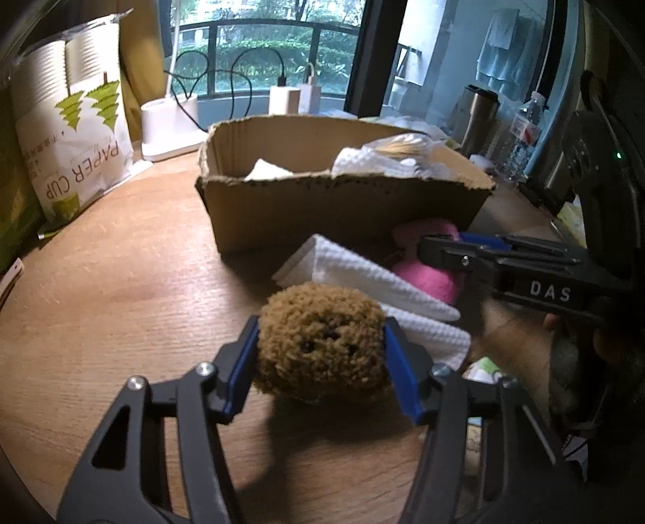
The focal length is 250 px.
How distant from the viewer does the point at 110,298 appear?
0.130 metres

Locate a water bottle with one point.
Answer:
[524, 133]

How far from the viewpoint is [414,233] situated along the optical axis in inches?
7.23

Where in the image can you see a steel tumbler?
(476, 117)

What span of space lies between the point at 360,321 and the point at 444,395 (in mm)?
52

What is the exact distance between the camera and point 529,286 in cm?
7.8

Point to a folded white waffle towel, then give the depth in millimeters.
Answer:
(363, 274), 135 millimeters

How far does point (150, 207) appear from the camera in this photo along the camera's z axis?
0.656 feet

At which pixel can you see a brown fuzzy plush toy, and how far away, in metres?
(318,334), 0.100 metres

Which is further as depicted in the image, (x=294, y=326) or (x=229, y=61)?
(x=229, y=61)

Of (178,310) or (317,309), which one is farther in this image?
(178,310)

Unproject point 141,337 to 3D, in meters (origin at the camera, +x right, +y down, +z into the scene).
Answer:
(-0.113, 0.049, 0.120)

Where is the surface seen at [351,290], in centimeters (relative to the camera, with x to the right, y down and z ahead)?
(1.5, 1.5, 11.8)

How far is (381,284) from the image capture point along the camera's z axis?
136 mm

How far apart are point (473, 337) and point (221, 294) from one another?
0.188 m

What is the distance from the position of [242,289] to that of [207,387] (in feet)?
0.316

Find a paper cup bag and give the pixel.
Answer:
(76, 141)

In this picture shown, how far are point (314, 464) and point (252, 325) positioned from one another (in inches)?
3.14

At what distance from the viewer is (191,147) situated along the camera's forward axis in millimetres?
282

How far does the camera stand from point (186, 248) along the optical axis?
175 mm

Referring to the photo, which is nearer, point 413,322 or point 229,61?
point 413,322

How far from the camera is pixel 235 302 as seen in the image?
15.2 cm
